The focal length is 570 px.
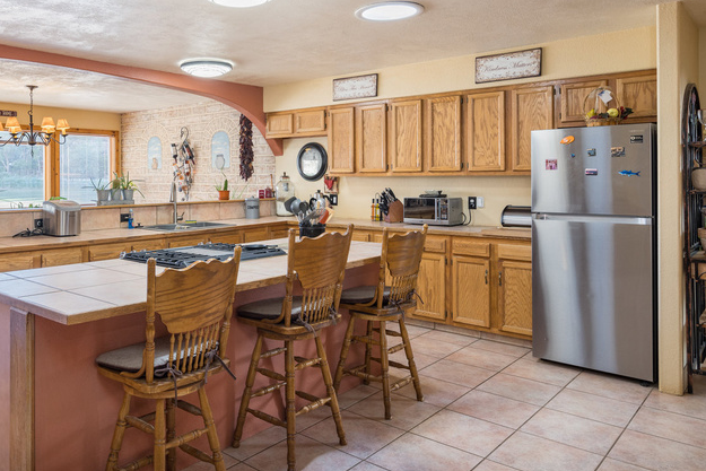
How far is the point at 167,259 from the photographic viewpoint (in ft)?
9.35

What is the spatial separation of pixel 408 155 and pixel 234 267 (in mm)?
3719

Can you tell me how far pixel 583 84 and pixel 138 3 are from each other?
337 cm

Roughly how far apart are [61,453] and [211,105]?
20.8ft

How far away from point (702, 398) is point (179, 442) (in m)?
3.30

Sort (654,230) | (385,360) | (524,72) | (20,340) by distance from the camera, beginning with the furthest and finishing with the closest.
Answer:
(524,72) > (654,230) > (385,360) > (20,340)

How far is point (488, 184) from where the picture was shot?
5.51 m

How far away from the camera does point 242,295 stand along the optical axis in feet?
9.51

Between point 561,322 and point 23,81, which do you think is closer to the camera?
point 561,322

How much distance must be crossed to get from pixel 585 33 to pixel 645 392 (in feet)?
8.53

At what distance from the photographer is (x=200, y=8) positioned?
3598mm

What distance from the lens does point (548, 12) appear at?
158 inches

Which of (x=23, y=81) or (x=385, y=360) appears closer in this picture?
(x=385, y=360)

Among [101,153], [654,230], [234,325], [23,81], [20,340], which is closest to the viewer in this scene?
[20,340]

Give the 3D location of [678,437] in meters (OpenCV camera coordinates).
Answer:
(1.65, 1.04, 3.27)

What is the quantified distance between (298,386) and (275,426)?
28cm

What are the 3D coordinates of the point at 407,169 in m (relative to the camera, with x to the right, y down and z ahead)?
(0.50, -0.64, 5.68)

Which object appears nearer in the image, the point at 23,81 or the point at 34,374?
the point at 34,374

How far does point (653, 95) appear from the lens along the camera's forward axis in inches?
176

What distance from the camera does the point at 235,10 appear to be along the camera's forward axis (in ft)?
12.1

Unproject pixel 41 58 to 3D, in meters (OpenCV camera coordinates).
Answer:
(-2.71, -1.54, 4.58)

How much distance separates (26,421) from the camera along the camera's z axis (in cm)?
196

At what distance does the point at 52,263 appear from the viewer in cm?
392
